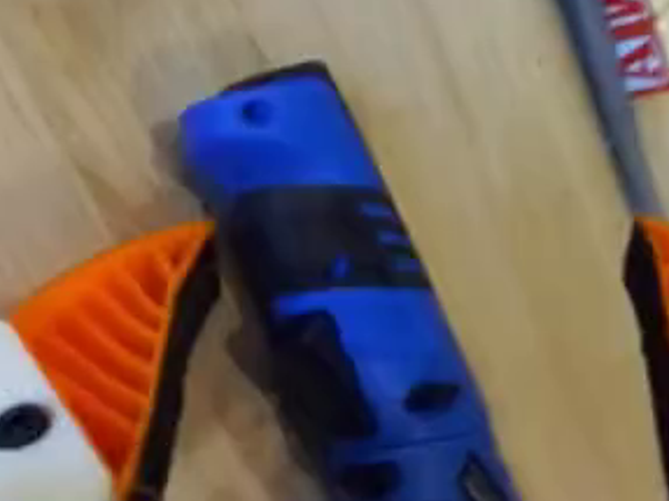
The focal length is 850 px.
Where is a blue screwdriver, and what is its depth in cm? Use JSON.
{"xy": [322, 306], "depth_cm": 19.7}
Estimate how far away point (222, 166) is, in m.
0.19
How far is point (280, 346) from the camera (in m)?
0.20
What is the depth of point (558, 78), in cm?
34.3
